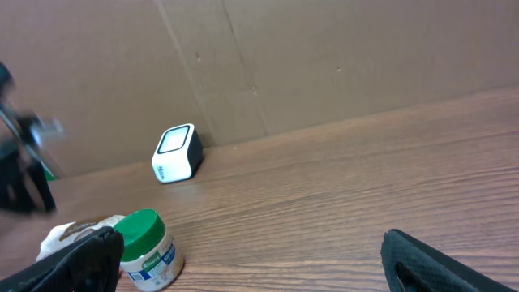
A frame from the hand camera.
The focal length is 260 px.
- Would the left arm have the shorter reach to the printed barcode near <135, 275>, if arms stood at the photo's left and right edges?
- Yes.
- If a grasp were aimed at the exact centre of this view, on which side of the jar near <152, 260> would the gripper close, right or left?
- Right.
